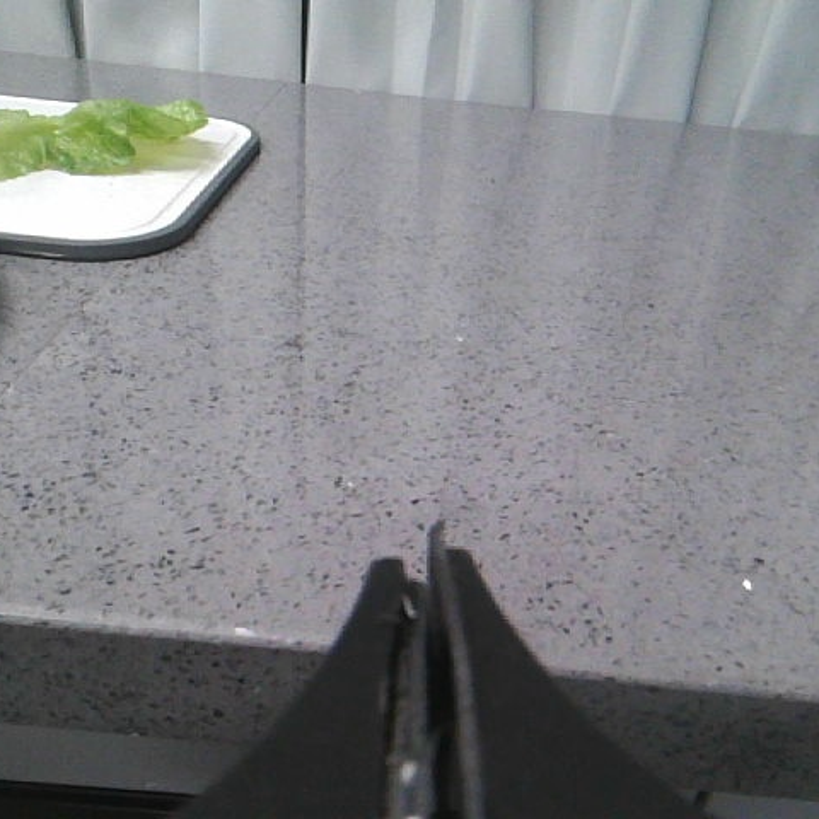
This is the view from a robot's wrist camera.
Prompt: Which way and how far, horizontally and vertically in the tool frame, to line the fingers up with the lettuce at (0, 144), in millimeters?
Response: left: 214 millimeters, then up: 36 millimeters

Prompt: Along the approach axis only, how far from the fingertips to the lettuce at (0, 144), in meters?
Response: about 0.351 meters

